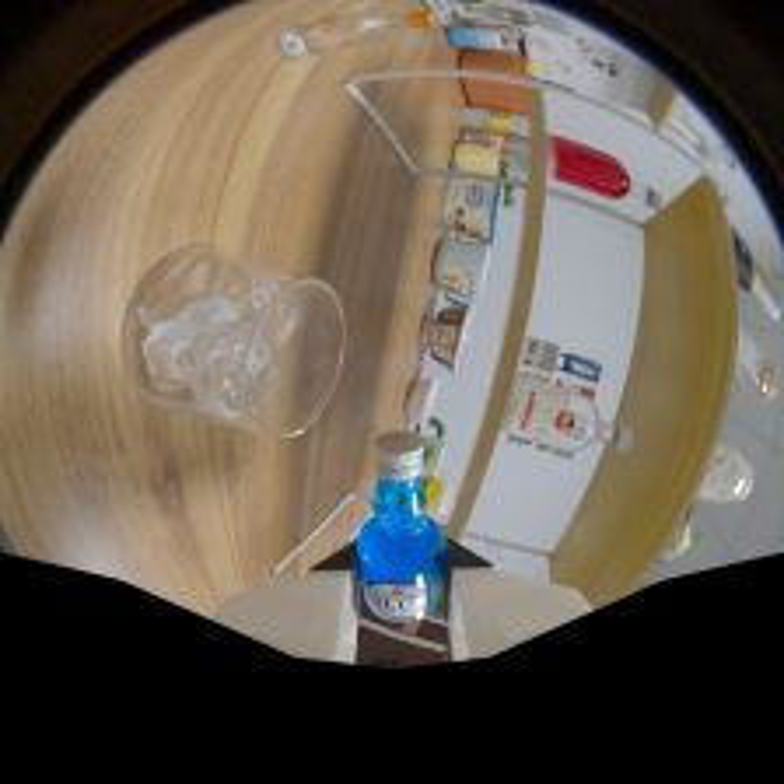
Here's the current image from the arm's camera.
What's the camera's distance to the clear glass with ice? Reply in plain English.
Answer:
Seen from the camera, the clear glass with ice lies at a depth of 9.0 centimetres.
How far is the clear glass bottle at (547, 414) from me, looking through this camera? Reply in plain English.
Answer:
The depth of the clear glass bottle at (547, 414) is 16.6 centimetres.
